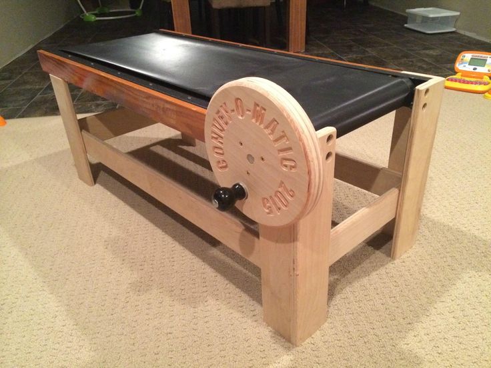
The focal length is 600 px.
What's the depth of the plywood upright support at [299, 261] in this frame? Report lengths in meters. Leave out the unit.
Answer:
1.3
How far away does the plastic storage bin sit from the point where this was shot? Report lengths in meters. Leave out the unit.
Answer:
4.4
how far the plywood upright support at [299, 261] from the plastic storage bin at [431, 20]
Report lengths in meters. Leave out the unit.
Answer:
3.6
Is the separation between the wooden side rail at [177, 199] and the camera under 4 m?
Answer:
yes
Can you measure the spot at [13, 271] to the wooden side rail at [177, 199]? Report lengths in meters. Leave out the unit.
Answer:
0.5
